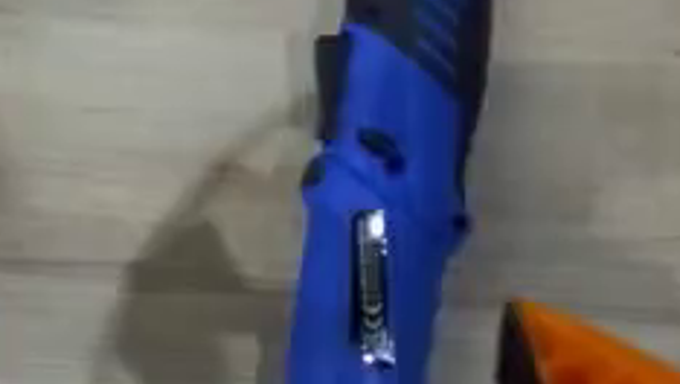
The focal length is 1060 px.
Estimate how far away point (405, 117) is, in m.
0.325
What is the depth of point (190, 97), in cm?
36.8
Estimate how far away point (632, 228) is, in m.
0.363
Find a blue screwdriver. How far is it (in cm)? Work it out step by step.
Location: (399, 62)
Edge pixels: (306, 209), (465, 223)
Apparent span = √((465 − 306)² + (223 − 209)²) = 160 px
Actual span ≈ 5.0 cm
Distance = focal length × actual span ÷ apparent span = 1060 × 5.0 ÷ 160 = 33.1 cm
